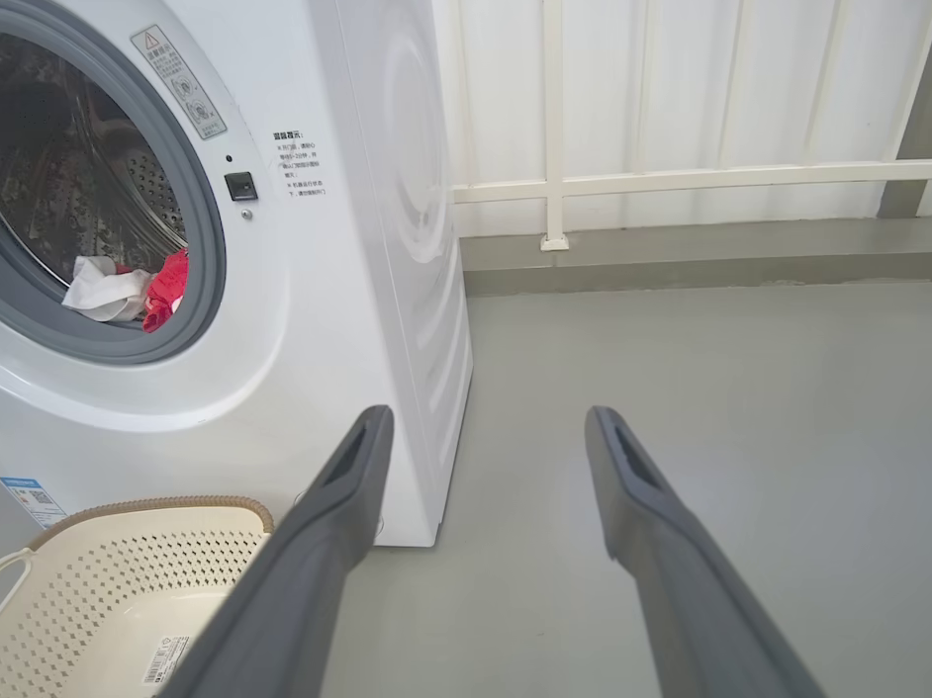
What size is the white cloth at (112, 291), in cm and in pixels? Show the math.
Real size ≈ 7.5 cm
Edges: (73, 279), (144, 302)
Size in pixels = √((144 - 73)² + (302 - 279)²) = 75 px
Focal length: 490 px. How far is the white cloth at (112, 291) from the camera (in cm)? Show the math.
Distance = focal length · real size / size in pixels = 490 · 7.5 / 75 = 49.0 cm
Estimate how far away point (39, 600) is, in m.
0.48
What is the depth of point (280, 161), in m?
0.34
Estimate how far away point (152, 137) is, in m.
0.35
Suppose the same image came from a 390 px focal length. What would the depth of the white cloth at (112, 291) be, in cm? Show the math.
Distance = focal length · real size / size in pixels = 390 · 7.5 / 75 = 39.0 cm
